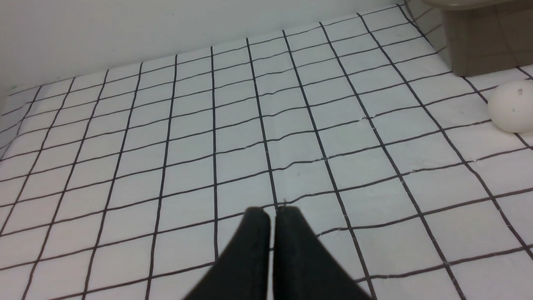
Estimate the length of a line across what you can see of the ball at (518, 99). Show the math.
Real span ≈ 4.0 cm
Edge pixels: (518, 80), (518, 132)
Apparent span = 132 - 80 = 52 px
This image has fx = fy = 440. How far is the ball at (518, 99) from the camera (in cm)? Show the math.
Depth = focal length · real span / apparent span = 440 · 4.0 / 52 = 33.8 cm
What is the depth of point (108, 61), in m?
0.603
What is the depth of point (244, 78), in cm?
51.0
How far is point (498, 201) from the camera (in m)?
0.303
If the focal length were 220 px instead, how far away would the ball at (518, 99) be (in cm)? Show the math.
Depth = focal length · real span / apparent span = 220 · 4.0 / 52 = 16.9 cm
